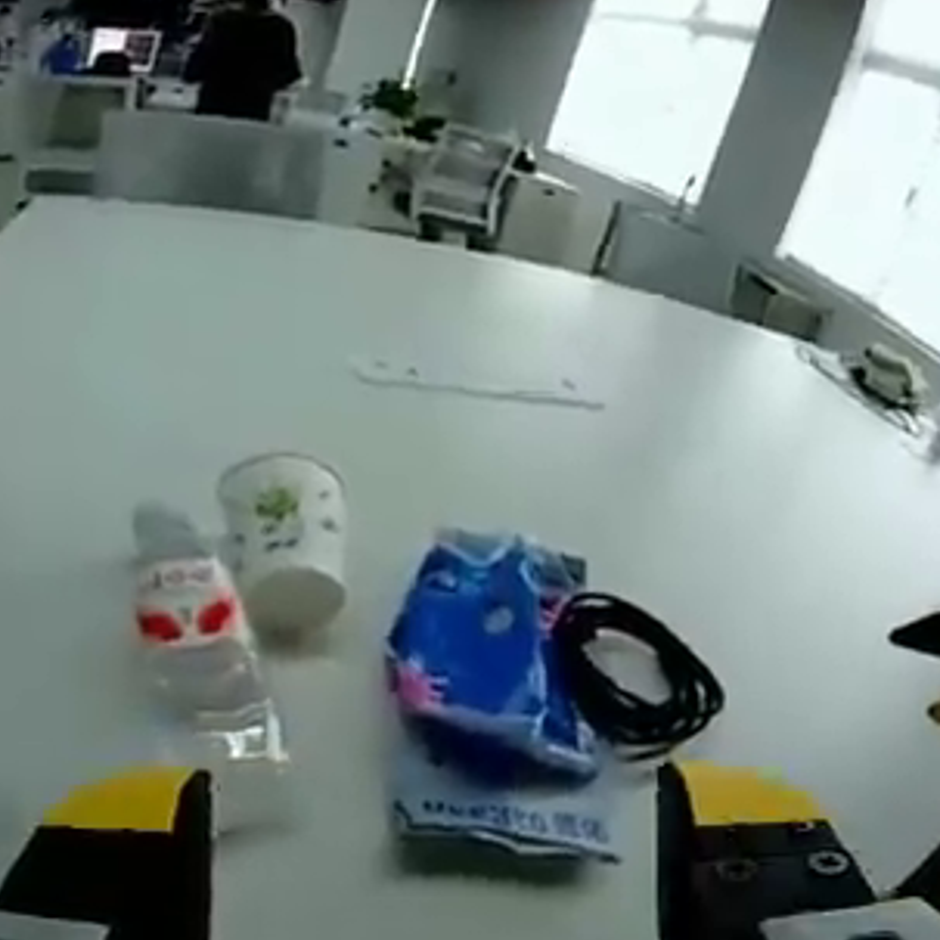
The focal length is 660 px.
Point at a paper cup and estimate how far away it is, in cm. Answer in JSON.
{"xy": [280, 501], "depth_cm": 32.9}
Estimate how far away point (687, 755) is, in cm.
33.2
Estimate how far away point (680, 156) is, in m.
3.259
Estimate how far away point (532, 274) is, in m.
1.176
